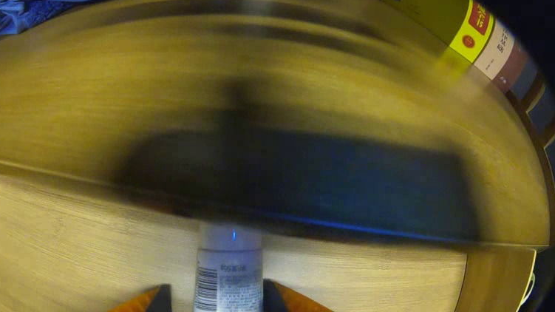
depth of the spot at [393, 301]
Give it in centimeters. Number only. 14.9
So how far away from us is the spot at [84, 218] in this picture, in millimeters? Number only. 122
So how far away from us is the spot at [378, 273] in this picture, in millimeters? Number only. 150
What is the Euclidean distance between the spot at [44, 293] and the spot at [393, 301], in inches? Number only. 11.6
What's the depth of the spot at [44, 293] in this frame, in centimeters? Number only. 9.3
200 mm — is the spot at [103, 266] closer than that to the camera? Yes.
